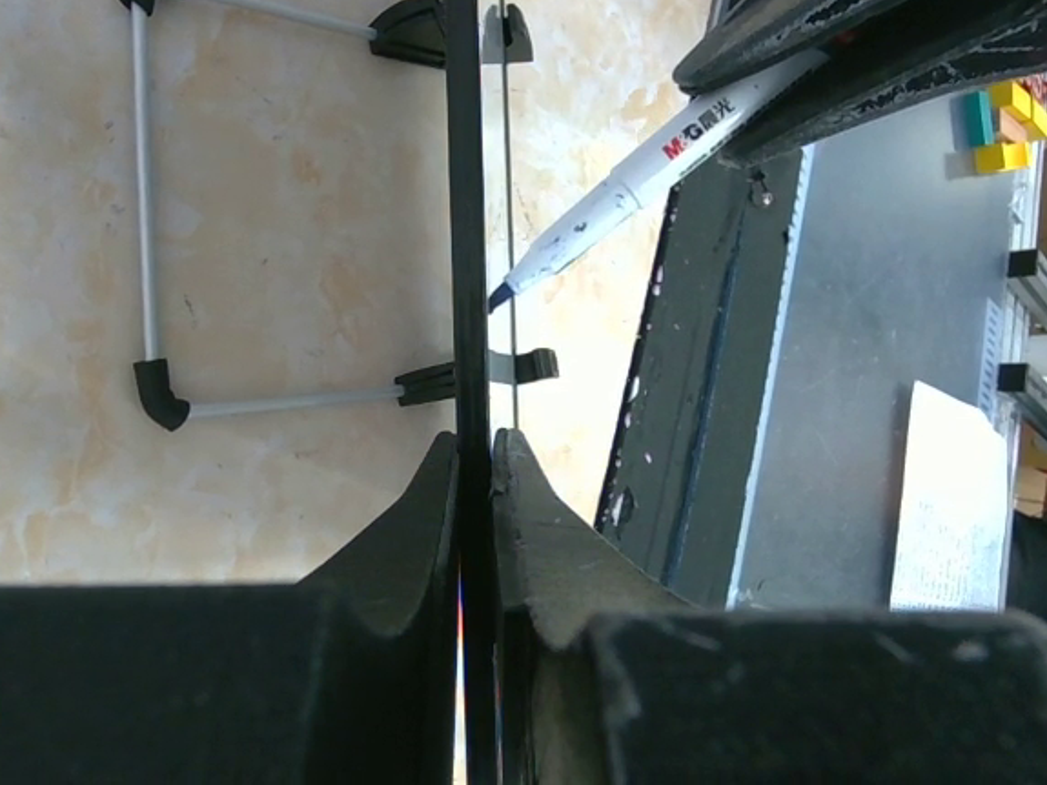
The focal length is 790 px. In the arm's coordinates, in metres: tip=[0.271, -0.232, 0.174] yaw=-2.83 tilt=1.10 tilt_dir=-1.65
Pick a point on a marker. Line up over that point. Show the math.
Marker: at (716, 112)
Where the gripper would land: (205, 438)
Offset right in the picture ≈ 0.029 m
Offset up in the picture ≈ 0.062 m
Picture right, in the arm's axes = (cos(yaw), sin(yaw)) = (cos(-2.83), sin(-2.83)) = (-0.952, -0.307)
Picture up, in the arm's axes = (-sin(yaw), cos(yaw)) = (0.307, -0.952)
Move = offset right × picture right + offset up × picture up = 0.029 × (-0.952, -0.307) + 0.062 × (0.307, -0.952) = (-0.009, -0.068) m
New position = tip + move = (0.271, -0.232) + (-0.009, -0.068) = (0.262, -0.300) m
Distance to move = √((-0.009)² + (-0.068)²) = 0.069 m
Lined up already (within 0.02 m)? 0.069 ≥ 0.02, so no
